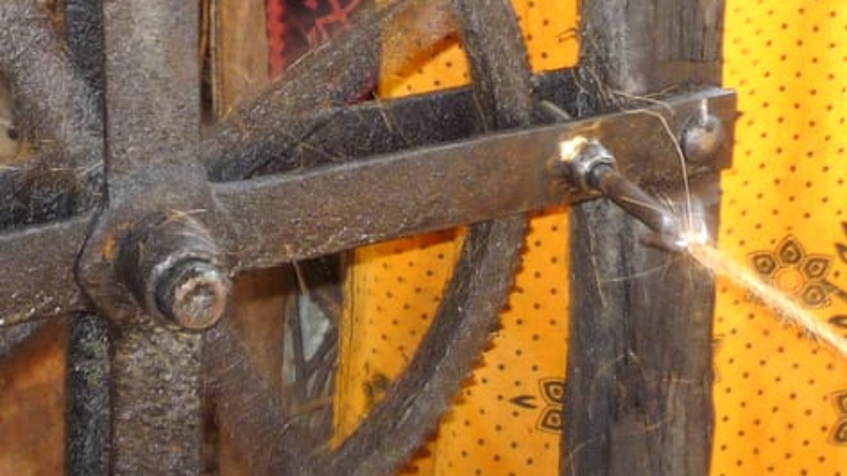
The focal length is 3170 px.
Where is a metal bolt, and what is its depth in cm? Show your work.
Location: (192, 294)
Endpoints: (154, 294), (228, 294)
Span in the image = 228 − 154 = 74 px
Actual span ≈ 3.1 cm
Depth = focal length × actual span / span in the image = 3170 × 3.1 / 74 = 132.8 cm
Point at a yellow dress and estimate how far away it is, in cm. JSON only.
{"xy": [772, 22], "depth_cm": 175.8}
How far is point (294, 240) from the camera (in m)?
1.393
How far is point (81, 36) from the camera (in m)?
1.385
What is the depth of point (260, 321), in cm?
247.6
